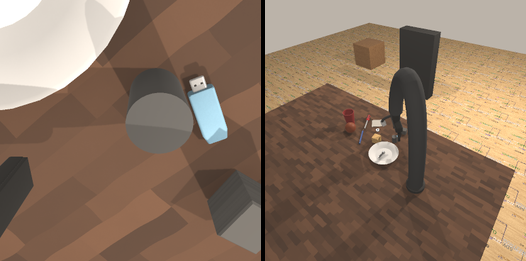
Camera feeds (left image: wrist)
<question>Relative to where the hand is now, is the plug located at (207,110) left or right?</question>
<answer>right</answer>
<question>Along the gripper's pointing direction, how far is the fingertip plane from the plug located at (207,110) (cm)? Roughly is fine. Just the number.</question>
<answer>5</answer>
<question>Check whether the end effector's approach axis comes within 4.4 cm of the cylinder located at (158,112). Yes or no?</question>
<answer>Yes</answer>
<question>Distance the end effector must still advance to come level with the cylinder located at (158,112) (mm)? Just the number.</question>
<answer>16</answer>
